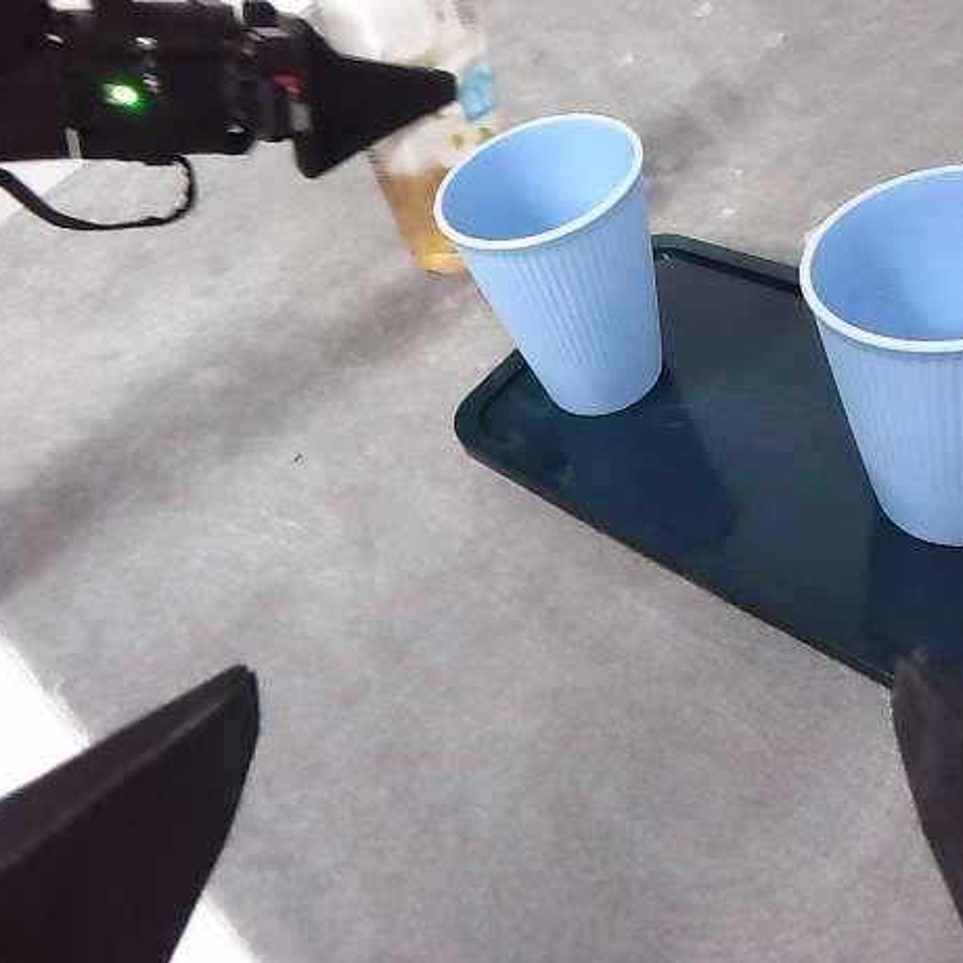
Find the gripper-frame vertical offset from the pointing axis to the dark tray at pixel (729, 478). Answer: 0.070 m down
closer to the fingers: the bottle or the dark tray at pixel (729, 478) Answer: The dark tray
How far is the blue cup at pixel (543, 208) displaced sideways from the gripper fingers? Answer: 0.014 m left
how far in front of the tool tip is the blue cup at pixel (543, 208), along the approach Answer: 0.315 m
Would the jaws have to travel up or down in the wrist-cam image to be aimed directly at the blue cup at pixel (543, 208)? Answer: Up
